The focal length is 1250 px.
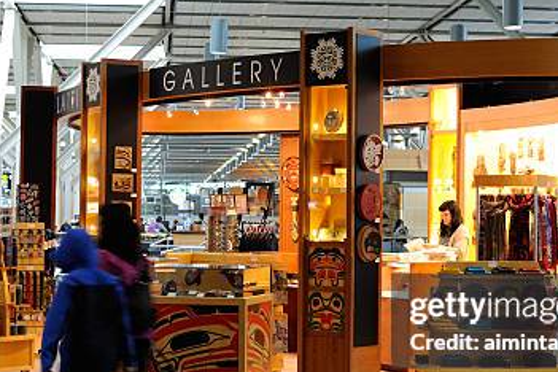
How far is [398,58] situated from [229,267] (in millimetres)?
2445

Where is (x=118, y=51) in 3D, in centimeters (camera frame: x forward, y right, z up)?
(2771, -355, 297)

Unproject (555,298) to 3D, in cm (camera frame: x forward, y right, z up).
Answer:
(850, 190, -77)

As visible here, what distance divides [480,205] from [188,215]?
121 ft

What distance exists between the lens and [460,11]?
23.6m

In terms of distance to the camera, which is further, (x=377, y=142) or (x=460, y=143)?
(x=460, y=143)

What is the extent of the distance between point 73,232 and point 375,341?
4197mm

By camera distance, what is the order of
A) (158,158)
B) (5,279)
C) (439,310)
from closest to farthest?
(439,310) → (5,279) → (158,158)

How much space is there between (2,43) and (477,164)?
1045cm

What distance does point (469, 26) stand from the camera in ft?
81.5

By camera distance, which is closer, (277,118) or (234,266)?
(234,266)

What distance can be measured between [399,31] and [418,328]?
17554mm

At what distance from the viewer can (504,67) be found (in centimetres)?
965

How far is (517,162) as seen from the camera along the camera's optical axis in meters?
12.1

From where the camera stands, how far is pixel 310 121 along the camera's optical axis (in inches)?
386

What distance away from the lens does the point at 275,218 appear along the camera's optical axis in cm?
2092

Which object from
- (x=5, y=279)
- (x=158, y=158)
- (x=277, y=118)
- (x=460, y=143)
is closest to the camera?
(x=5, y=279)

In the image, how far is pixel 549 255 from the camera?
10.5 m

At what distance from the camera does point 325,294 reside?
9580mm

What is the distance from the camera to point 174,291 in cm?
844

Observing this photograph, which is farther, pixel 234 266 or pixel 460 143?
pixel 460 143

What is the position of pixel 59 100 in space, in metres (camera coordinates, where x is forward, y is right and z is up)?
(16.42, -2.87, 1.11)

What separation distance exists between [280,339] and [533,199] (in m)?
2.44
